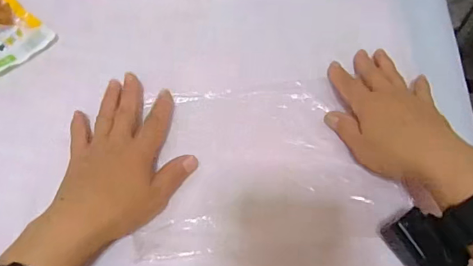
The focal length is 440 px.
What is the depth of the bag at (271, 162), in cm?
40.2
